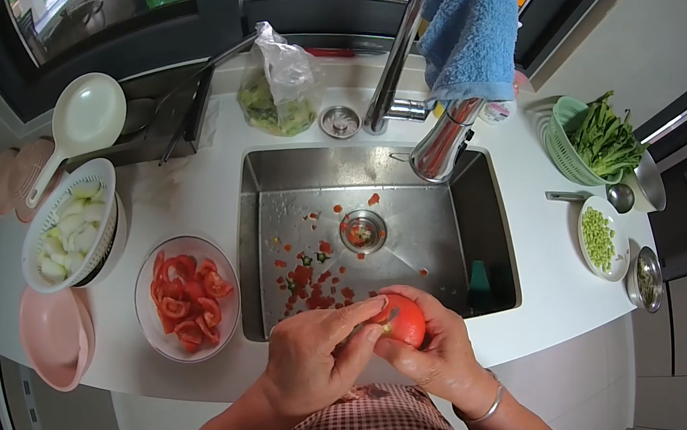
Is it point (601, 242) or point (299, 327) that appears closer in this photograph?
point (299, 327)

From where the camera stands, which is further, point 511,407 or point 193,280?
point 193,280

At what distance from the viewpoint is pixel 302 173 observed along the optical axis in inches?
33.27

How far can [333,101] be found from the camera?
64.4 centimetres

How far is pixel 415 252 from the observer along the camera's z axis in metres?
0.79

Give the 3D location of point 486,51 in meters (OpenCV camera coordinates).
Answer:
(0.098, -0.122, 0.176)

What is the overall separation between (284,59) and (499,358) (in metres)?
0.64

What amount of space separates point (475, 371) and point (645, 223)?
100.3 centimetres

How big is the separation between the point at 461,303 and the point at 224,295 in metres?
0.61

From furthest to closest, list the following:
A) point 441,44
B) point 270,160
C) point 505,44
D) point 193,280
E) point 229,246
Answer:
point 270,160
point 229,246
point 193,280
point 441,44
point 505,44

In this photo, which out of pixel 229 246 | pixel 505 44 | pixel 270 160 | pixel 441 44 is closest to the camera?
pixel 505 44

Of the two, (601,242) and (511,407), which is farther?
(601,242)

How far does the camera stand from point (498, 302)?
61.2cm

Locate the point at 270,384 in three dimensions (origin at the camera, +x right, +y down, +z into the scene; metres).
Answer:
(-0.079, 0.165, 0.259)

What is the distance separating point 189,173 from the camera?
569 mm

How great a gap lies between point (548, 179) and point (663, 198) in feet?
1.83

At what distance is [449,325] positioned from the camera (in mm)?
264

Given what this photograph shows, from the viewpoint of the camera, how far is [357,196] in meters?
0.84

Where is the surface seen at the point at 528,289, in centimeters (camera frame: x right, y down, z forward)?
(37.9, 15.0, 51.8)

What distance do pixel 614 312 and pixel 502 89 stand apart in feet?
2.43

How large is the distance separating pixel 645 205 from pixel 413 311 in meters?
0.90

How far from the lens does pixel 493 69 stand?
18.1cm

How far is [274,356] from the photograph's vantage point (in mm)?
274
